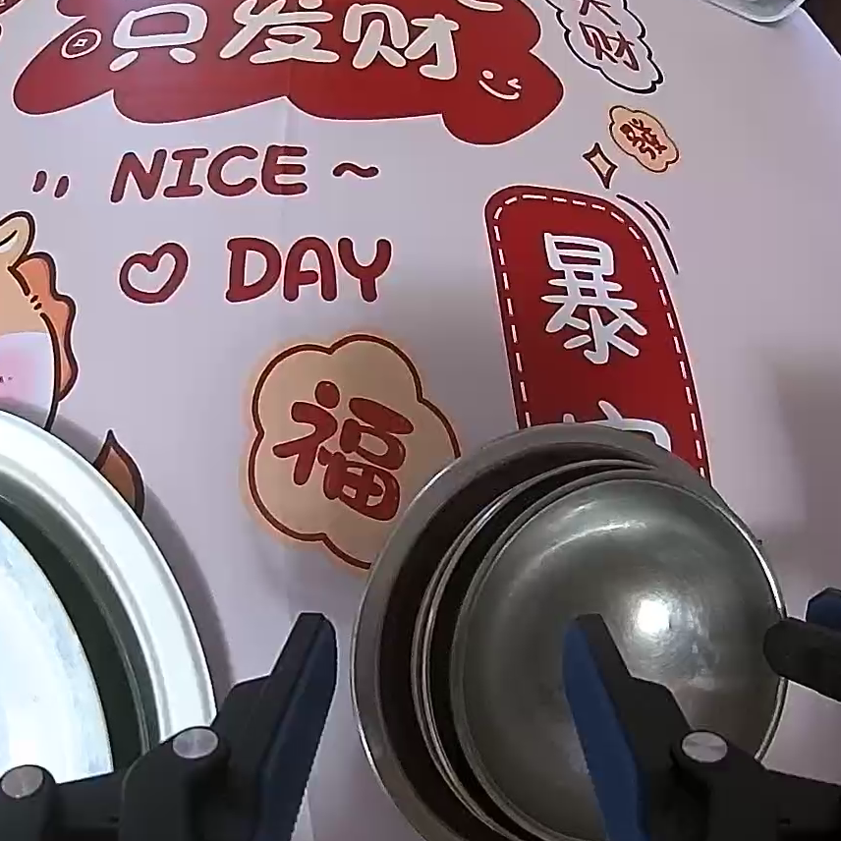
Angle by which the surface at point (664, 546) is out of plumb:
75 degrees
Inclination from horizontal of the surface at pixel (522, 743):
7 degrees
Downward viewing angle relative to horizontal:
68 degrees
